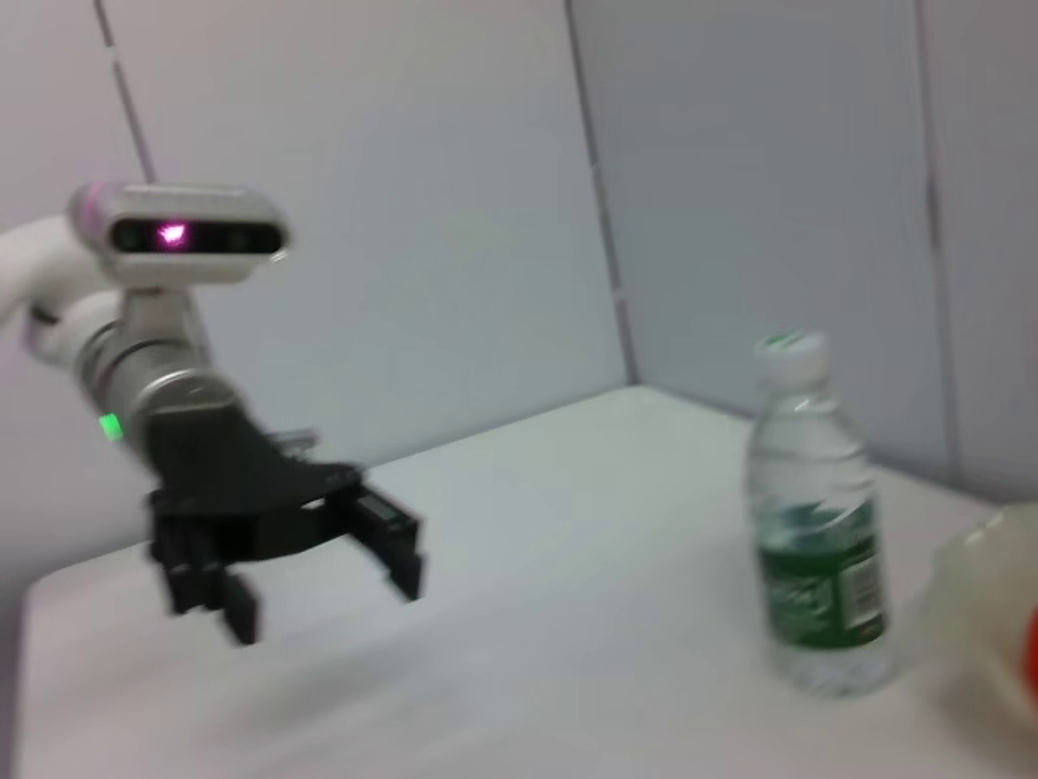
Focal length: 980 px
distance from camera to the bottle - 45 centimeters
the bottle aperture needed - 6 centimeters
the bottle maximum length - 18 centimeters
